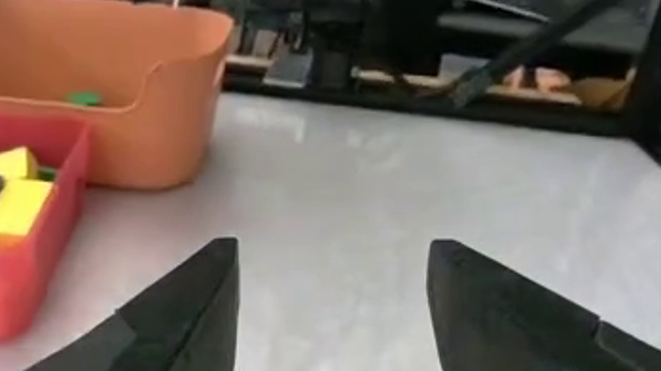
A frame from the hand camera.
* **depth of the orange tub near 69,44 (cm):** 58.5
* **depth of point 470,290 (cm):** 8.9
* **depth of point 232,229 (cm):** 46.3
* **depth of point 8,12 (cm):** 57.0
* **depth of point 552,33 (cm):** 72.0
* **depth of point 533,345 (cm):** 7.3
